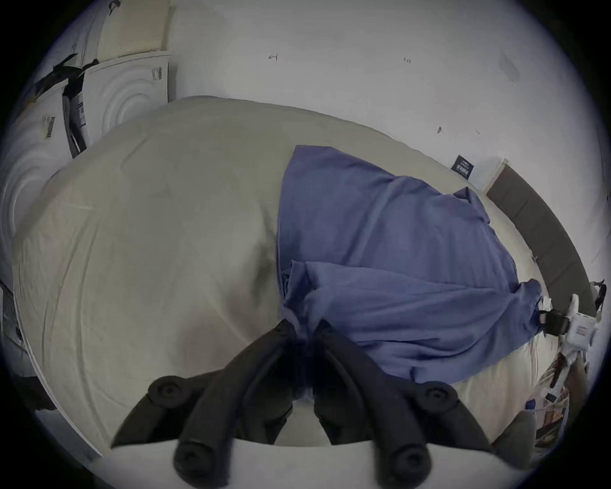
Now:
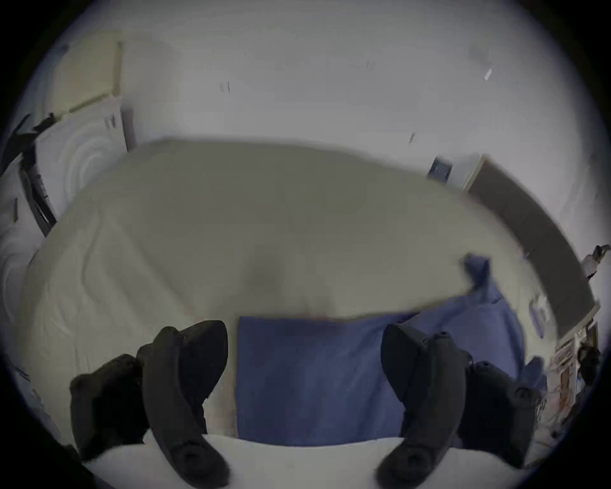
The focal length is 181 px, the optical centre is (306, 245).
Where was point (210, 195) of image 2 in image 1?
[263, 125]
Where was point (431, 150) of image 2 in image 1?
[454, 147]
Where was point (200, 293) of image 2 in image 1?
[257, 165]
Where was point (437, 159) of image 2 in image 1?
[459, 158]
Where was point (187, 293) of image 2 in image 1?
[245, 164]
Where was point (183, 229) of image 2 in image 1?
[241, 136]
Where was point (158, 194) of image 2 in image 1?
[213, 120]
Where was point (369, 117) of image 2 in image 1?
[400, 106]
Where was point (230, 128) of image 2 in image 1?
[272, 95]
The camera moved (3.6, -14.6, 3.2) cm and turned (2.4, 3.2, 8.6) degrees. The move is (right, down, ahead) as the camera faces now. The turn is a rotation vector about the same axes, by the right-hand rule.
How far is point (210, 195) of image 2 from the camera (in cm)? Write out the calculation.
In image 1: (263, 125)
Lens distortion: too large to triangulate
Depth by eye ≈ 33.1 cm
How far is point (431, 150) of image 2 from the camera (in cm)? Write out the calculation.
In image 1: (454, 147)
Lens distortion: too large to triangulate
Depth by eye ≈ 78.6 cm
